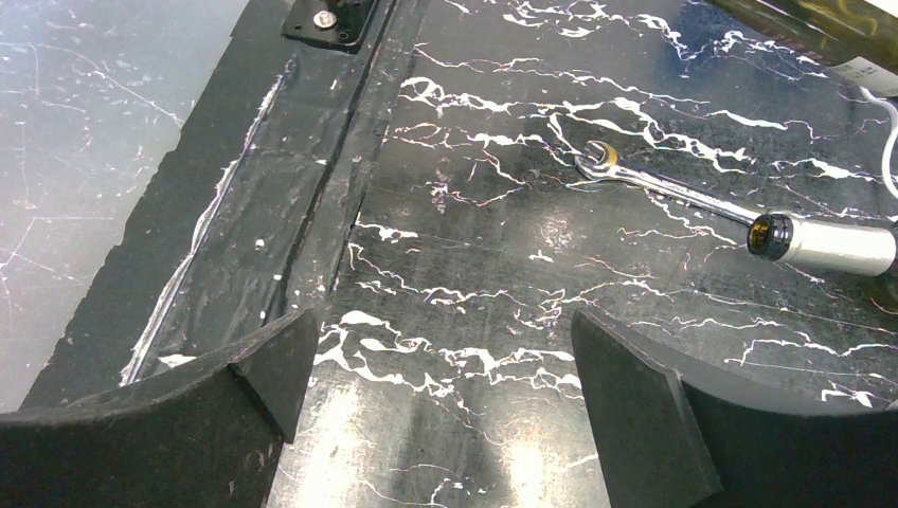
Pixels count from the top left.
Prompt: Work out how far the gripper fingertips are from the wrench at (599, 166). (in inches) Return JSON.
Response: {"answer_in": 9.6}

